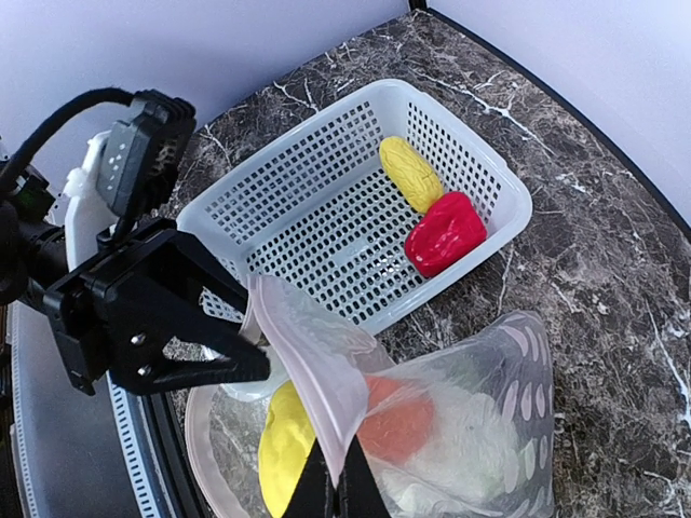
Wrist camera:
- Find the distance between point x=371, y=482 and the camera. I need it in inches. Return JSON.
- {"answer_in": 2.7}
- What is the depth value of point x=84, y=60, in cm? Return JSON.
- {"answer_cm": 49.7}
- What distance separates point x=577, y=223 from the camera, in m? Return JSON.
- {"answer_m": 0.382}
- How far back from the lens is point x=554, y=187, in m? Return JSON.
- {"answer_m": 0.409}
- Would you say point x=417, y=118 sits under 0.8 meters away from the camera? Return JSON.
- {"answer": true}
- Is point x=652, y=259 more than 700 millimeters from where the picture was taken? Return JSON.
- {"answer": false}
